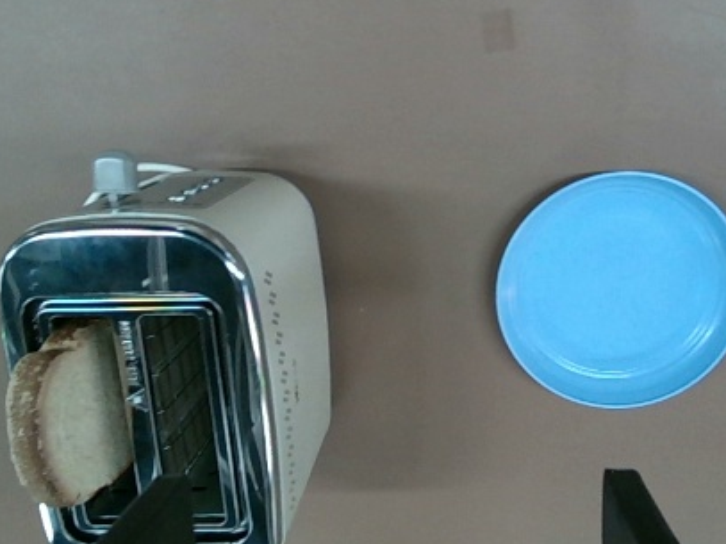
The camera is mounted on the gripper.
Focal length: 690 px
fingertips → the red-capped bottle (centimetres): No red-capped bottle in this image.
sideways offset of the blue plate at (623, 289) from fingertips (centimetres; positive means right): 15.3
